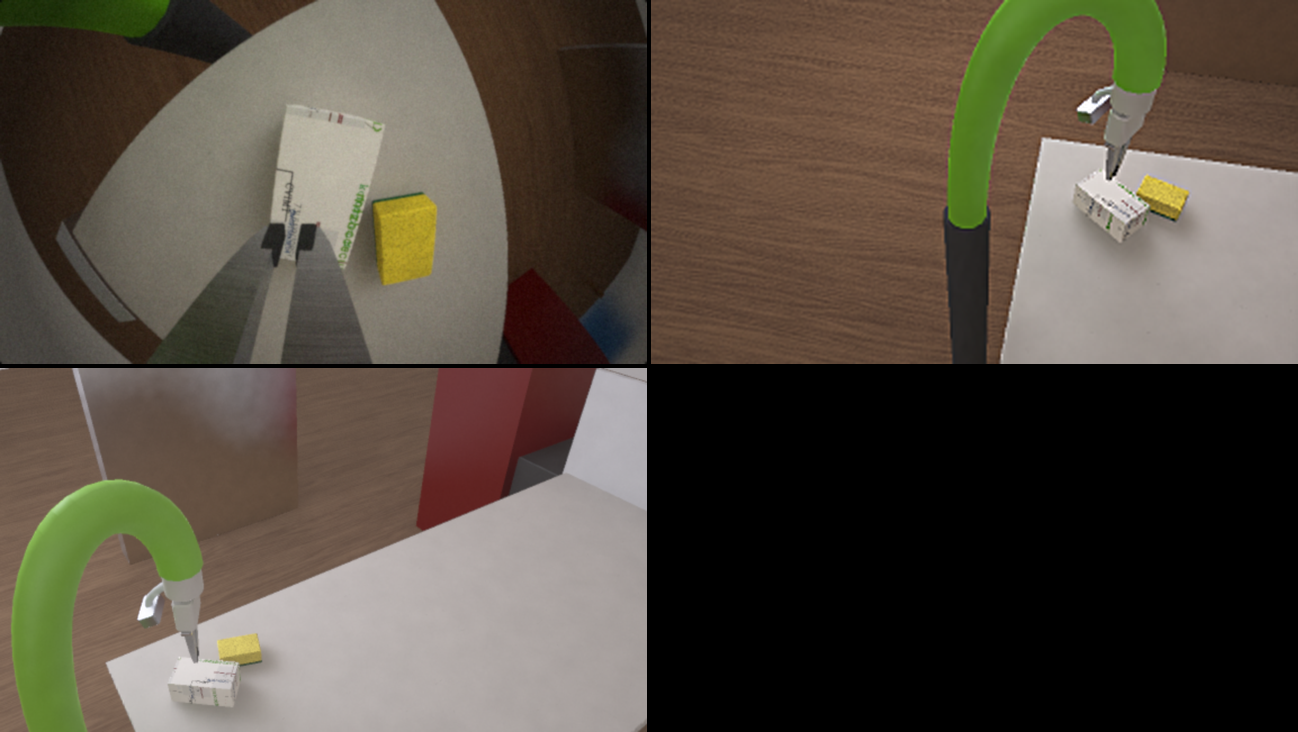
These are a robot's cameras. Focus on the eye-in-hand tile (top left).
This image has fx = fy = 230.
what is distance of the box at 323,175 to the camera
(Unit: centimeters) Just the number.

16.1

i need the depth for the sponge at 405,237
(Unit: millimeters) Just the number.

199

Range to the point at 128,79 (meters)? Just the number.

0.722

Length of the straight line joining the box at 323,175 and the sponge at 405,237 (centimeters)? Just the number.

10.0

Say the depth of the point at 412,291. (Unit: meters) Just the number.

0.269

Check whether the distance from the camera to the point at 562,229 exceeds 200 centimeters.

nope

